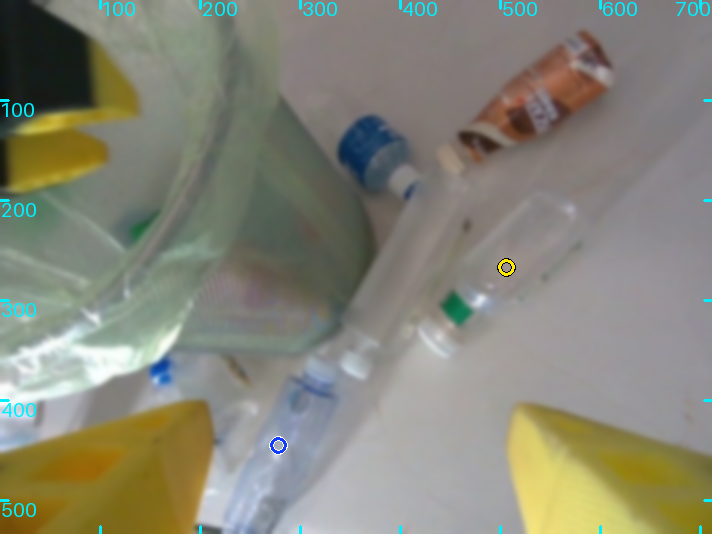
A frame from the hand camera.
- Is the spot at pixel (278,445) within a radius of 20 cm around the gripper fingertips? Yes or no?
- no
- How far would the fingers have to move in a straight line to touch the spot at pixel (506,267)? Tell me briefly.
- Something like 29.1 cm.
